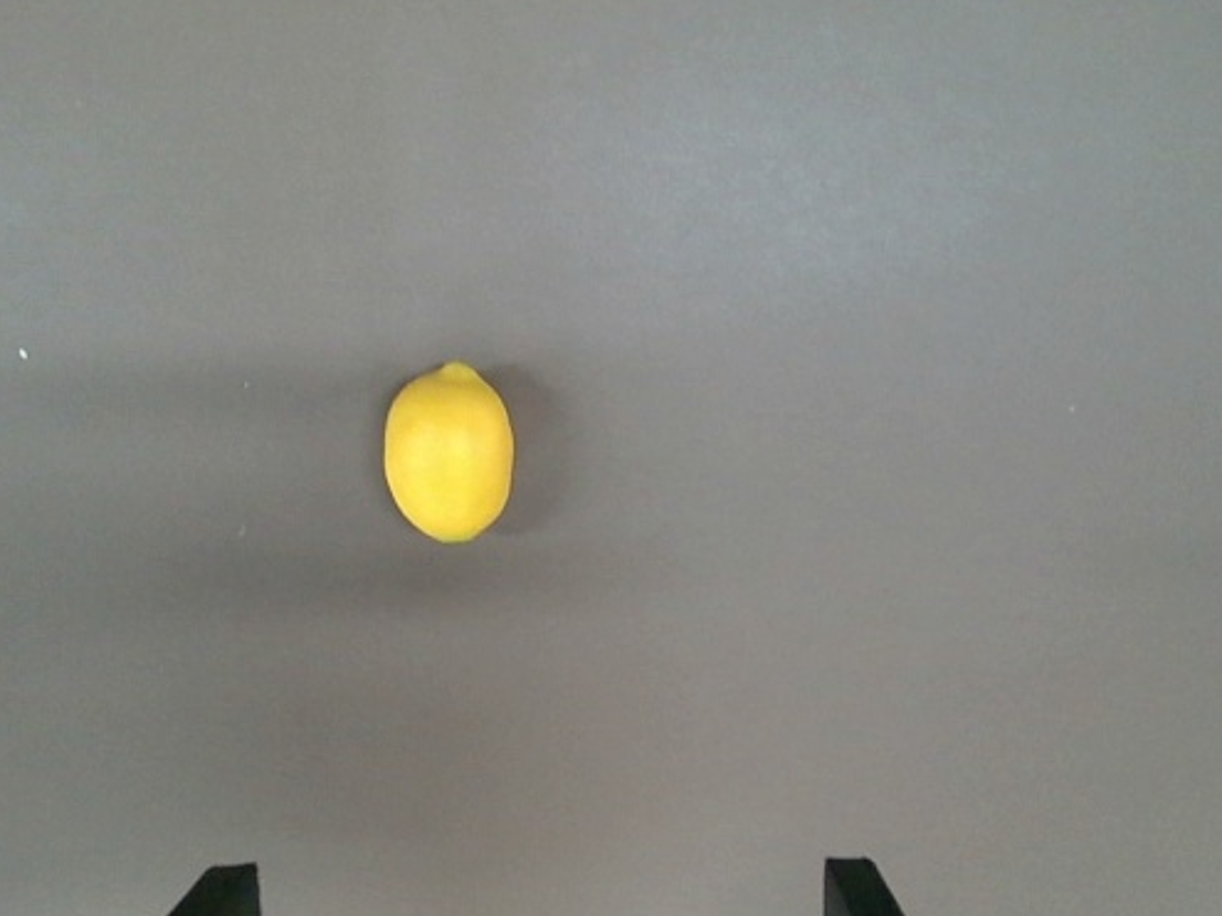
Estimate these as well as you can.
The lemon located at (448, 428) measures 6.3 cm across.
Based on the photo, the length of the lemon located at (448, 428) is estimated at 9.0 cm.
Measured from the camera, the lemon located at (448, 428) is 46.8 cm away.
